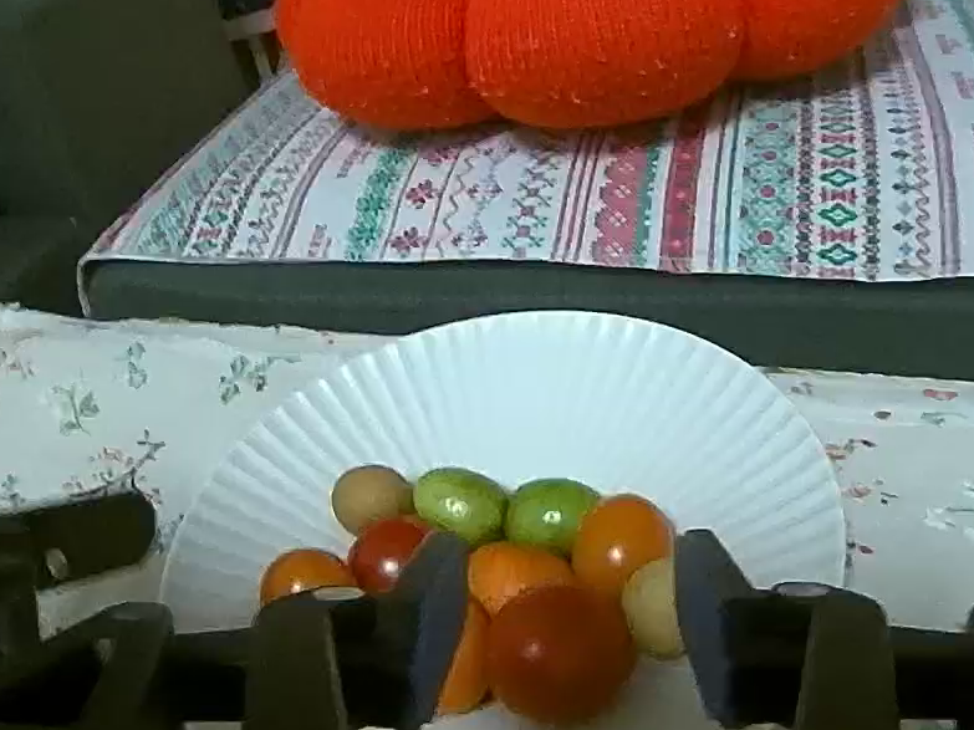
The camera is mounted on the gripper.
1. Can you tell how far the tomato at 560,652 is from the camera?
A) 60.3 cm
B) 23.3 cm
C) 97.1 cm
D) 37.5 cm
B
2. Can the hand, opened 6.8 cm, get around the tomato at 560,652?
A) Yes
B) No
A
